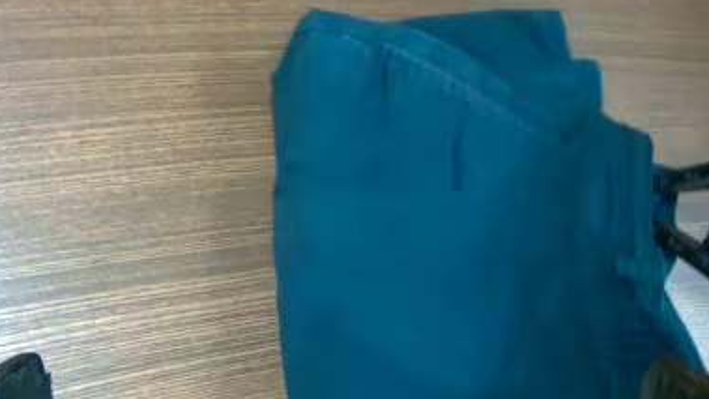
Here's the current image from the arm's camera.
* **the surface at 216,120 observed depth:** 36 centimeters
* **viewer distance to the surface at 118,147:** 34 centimeters
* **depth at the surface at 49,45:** 35 centimeters
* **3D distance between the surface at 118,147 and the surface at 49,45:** 7 centimeters
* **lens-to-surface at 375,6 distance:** 41 centimeters
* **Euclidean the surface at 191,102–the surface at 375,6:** 14 centimeters
